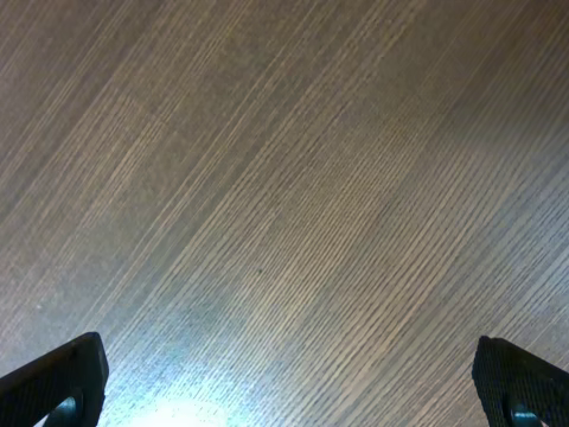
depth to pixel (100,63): 0.27 meters
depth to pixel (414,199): 0.22 meters
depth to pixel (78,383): 0.08 meters
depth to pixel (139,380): 0.26 meters
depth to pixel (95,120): 0.27 meters
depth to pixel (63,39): 0.28 meters
